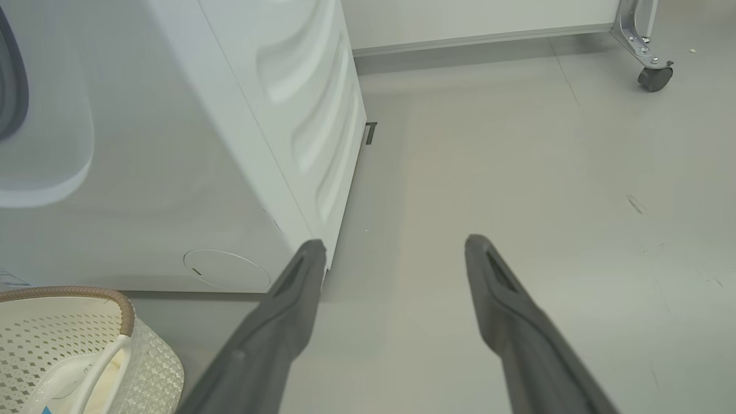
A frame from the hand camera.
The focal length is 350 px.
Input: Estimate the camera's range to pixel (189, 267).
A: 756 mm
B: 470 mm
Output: B
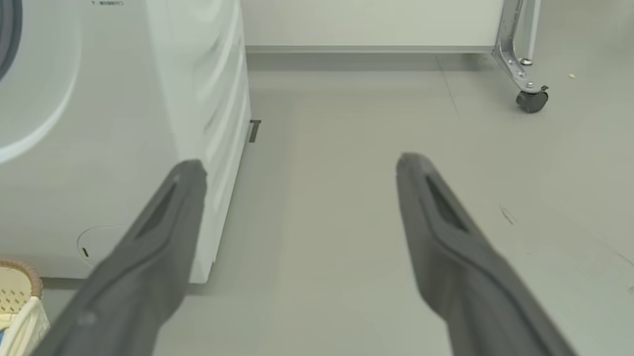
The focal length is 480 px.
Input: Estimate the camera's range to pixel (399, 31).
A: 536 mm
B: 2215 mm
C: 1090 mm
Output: C
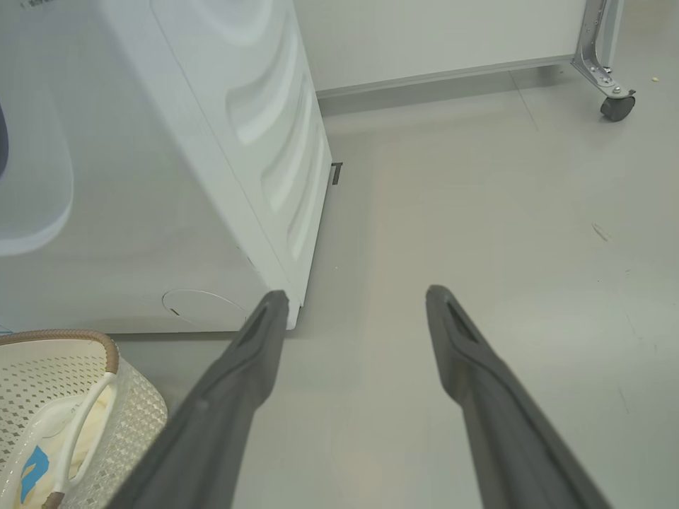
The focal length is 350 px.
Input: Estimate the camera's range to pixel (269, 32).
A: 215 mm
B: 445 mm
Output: B
